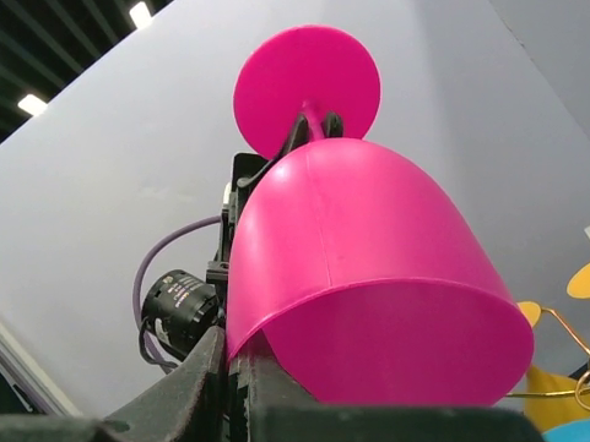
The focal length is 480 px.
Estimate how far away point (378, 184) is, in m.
0.136
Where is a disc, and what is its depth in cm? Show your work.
Pixel: (319, 66)
Edge pixels: (233, 103), (377, 72)
Span in the image = sqrt((377 - 233)**2 + (103 - 72)**2) = 147 px
Real span ~ 7.4 cm
Depth = focal length * real span / span in the image = 480 * 7.4 / 147 = 24.2 cm
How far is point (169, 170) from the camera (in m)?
0.841
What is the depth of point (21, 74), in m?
2.703
